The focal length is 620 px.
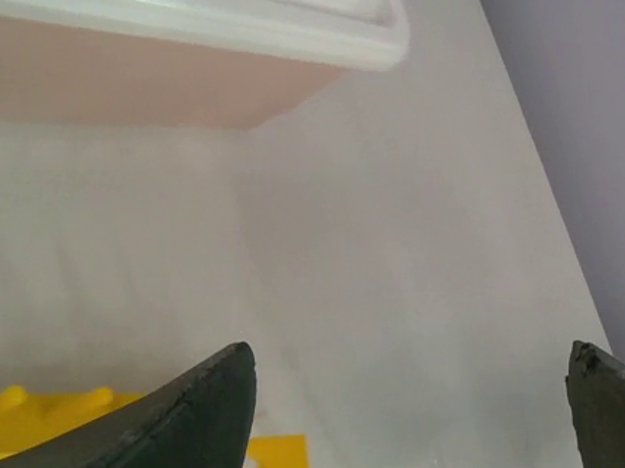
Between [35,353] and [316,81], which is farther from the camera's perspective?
[316,81]

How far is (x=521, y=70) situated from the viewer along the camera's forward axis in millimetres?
849

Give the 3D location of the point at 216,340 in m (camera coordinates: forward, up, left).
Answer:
(0.417, -0.070, 0.061)

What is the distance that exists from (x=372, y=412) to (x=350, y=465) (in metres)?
0.046

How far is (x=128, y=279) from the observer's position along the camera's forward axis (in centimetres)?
39.8

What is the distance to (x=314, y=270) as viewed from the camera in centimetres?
48.6

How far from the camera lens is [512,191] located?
71.4cm

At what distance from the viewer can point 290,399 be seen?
431mm

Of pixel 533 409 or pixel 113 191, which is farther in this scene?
pixel 533 409

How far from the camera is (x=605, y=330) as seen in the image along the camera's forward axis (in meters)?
0.787

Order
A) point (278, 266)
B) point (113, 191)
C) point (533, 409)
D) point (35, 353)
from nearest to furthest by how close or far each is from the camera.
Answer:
point (35, 353) < point (113, 191) < point (278, 266) < point (533, 409)

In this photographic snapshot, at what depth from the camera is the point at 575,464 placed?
23.66 inches

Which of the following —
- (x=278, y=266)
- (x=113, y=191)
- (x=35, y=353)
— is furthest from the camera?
(x=278, y=266)

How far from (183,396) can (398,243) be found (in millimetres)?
459

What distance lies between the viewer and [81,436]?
94 mm

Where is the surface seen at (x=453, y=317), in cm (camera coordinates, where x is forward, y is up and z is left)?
(56.7, -7.8, -13.2)

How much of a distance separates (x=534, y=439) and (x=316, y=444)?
0.872ft

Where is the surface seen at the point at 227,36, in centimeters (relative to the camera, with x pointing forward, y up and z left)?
(31.8, 9.5, 3.9)

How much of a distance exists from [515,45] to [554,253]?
0.314 meters

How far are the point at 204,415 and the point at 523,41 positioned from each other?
84.9 cm

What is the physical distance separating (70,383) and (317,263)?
20.0cm

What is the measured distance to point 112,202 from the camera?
0.411 m

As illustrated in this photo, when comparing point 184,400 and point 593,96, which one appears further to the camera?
point 593,96
